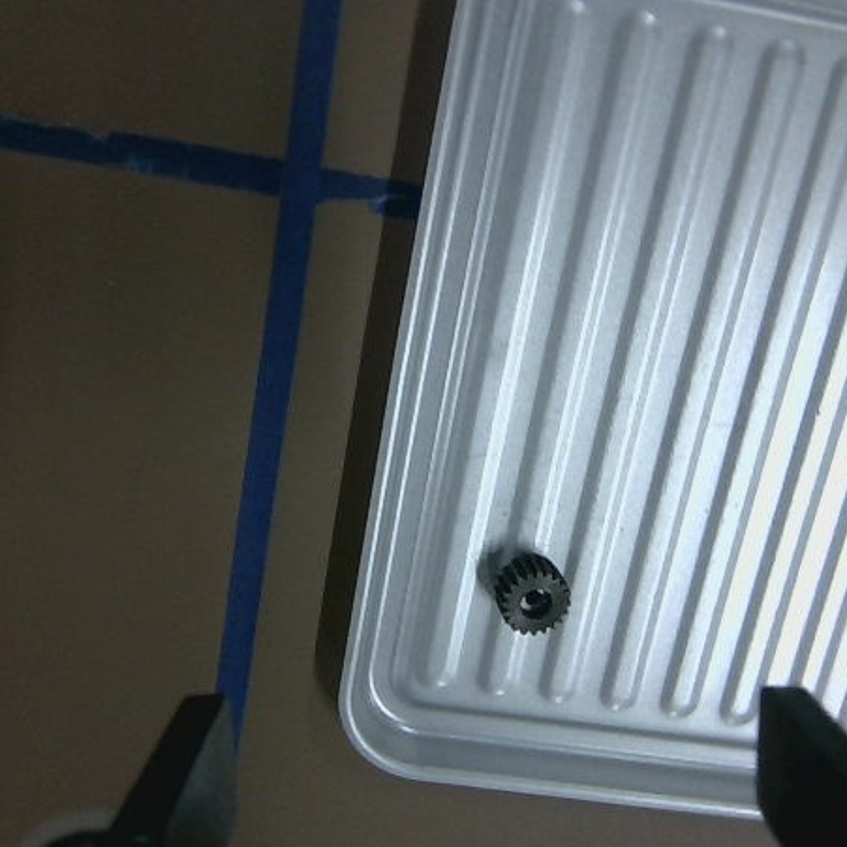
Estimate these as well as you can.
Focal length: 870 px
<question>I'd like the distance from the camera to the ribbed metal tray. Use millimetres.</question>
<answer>249 millimetres.</answer>
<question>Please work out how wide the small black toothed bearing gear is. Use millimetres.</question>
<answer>21 millimetres.</answer>
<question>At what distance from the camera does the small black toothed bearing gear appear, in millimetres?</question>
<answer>253 millimetres.</answer>
